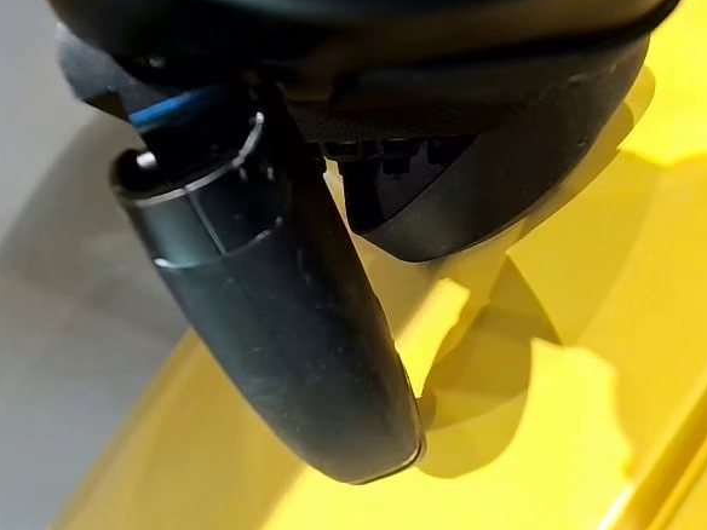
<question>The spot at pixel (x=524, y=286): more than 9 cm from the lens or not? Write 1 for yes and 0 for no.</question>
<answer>1</answer>
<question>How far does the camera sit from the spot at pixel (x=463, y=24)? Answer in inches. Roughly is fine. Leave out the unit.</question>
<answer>2</answer>
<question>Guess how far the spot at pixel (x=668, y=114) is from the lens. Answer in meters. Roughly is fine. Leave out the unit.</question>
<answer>0.13</answer>
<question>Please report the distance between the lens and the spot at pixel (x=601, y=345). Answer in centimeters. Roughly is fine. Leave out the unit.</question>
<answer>11</answer>
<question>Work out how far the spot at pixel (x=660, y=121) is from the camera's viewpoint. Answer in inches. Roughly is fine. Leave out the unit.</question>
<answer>5</answer>
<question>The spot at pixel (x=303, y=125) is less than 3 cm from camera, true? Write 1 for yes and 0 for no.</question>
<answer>0</answer>
